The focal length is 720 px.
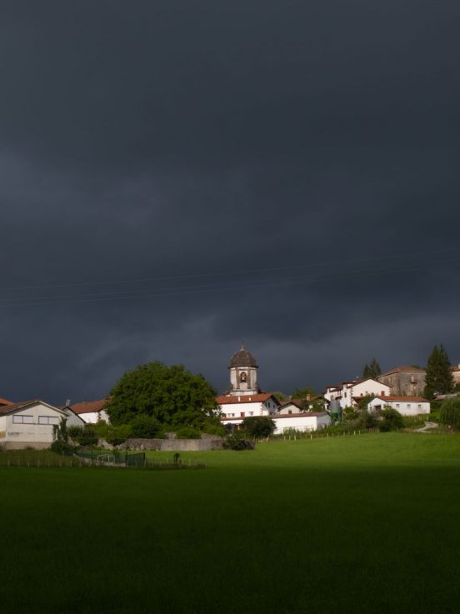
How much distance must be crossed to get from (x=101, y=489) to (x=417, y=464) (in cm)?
4228

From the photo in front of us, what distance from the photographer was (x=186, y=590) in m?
14.7

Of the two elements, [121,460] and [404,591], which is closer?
[404,591]

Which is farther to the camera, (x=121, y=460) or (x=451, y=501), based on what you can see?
(x=121, y=460)

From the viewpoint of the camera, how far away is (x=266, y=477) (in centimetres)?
5323

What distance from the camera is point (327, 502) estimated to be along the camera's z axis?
32784 millimetres

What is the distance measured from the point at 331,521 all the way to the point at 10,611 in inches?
575

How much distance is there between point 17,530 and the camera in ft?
76.4

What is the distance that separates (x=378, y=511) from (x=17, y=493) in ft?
66.9

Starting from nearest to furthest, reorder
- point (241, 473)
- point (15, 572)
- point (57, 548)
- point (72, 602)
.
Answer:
point (72, 602)
point (15, 572)
point (57, 548)
point (241, 473)

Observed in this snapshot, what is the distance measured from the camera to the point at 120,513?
92.9 feet

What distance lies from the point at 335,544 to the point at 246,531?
12.5 ft

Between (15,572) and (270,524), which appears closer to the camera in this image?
(15,572)

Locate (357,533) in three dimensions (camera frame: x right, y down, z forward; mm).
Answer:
(3975, 7099, 22578)

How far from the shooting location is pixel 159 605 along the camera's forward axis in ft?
44.8

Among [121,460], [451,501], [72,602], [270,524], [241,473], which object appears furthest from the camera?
[121,460]

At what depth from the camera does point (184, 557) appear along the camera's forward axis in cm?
1831

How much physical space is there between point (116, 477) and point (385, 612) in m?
43.8

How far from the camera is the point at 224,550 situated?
63.7ft

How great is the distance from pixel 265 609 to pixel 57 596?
4162 mm

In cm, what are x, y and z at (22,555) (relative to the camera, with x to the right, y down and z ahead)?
(-540, 645, 1865)

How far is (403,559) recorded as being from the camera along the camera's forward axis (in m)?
18.1

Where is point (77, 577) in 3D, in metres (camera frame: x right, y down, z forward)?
(-3.37, 6.01, 15.94)
